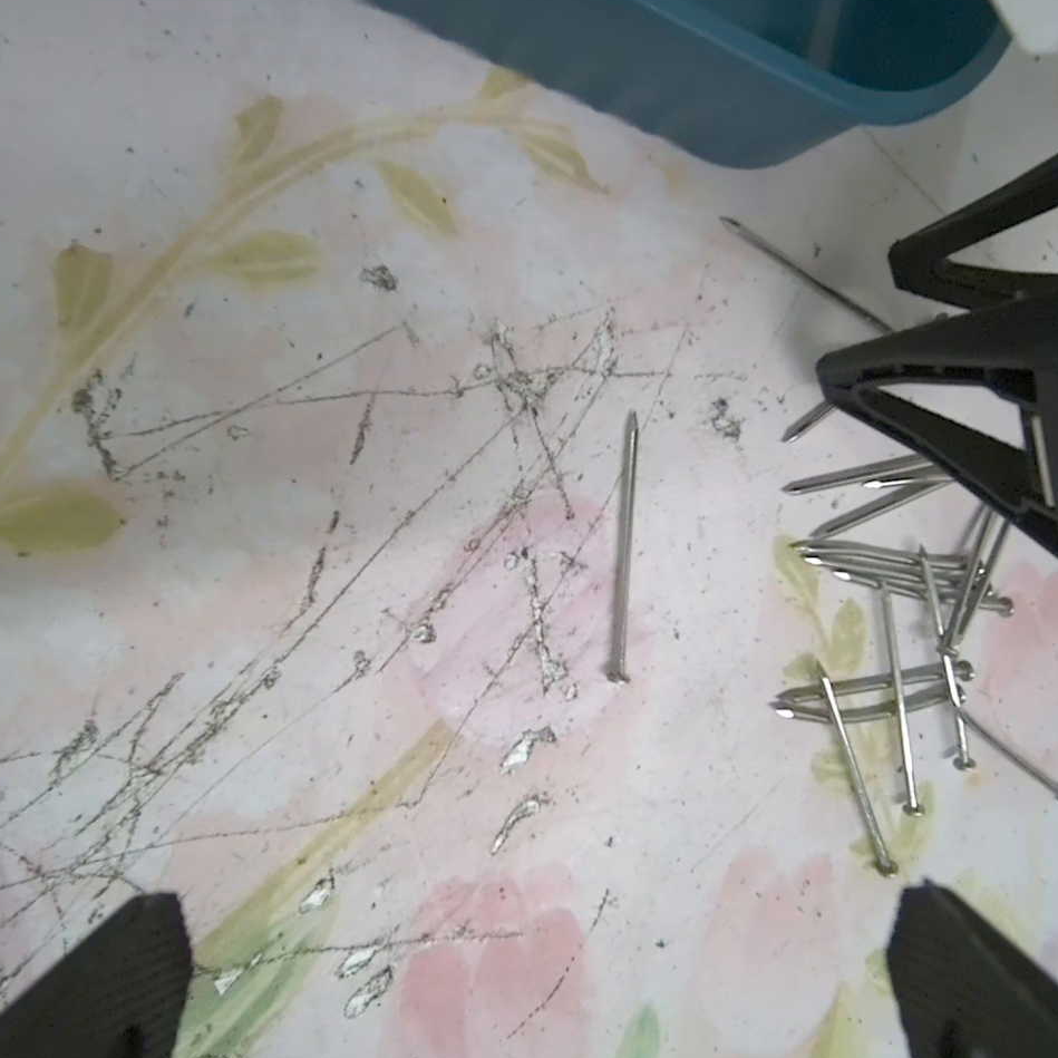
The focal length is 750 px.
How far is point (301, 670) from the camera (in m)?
0.20
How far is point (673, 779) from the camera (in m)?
0.23
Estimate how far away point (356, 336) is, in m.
0.20
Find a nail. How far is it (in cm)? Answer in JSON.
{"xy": [883, 858], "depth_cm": 25.2}
